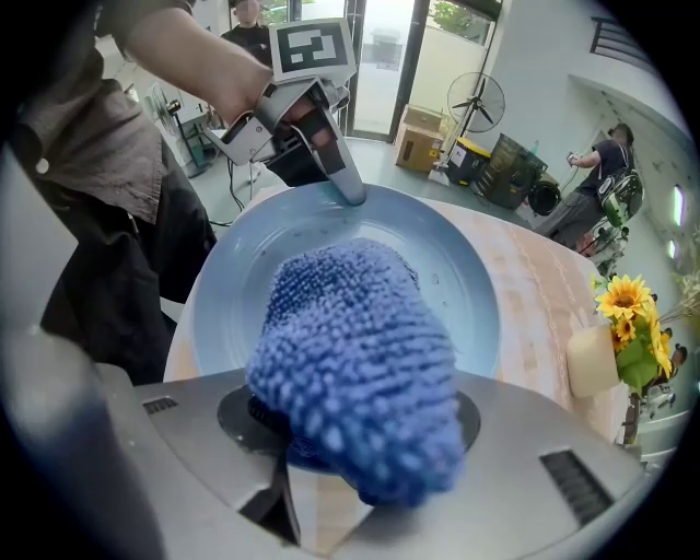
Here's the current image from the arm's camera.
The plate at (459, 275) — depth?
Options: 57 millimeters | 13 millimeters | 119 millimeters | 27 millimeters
119 millimeters

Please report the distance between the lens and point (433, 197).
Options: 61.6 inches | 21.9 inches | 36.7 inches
61.6 inches

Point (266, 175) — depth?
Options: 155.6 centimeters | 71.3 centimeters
155.6 centimeters

